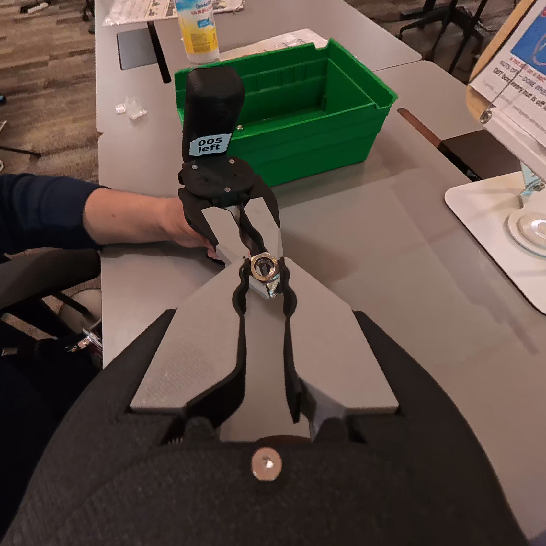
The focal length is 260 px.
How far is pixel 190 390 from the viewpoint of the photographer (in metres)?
0.07

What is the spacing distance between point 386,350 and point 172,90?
744 mm

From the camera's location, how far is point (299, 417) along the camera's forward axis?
0.819ft

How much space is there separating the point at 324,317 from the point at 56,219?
39.2 cm

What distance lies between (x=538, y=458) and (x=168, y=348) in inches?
13.95

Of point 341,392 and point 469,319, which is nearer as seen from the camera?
point 341,392

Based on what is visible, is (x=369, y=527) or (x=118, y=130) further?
(x=118, y=130)

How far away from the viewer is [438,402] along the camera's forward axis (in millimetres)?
64

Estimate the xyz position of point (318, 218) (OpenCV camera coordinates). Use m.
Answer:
(0.068, -0.080, 0.401)

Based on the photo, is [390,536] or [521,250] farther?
[521,250]

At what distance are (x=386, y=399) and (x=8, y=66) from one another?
13.291ft

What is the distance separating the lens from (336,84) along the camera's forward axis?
1.615 ft

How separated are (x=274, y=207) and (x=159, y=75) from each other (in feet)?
2.09

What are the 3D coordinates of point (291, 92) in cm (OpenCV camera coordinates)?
(3.6, -34.2, 51.6)

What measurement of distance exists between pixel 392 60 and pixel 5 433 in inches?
37.58

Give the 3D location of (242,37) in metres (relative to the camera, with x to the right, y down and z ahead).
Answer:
(-0.086, -0.648, 0.752)

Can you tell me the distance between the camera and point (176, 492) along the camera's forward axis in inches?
1.71

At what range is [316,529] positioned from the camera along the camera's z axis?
0.04m

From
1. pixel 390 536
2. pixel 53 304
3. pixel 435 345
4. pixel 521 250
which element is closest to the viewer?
pixel 390 536

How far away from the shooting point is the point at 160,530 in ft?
0.13

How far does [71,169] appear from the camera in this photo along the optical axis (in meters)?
1.69

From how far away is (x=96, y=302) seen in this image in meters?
1.17

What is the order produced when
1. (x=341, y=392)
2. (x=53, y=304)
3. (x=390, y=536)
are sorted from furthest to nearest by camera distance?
(x=53, y=304) → (x=341, y=392) → (x=390, y=536)
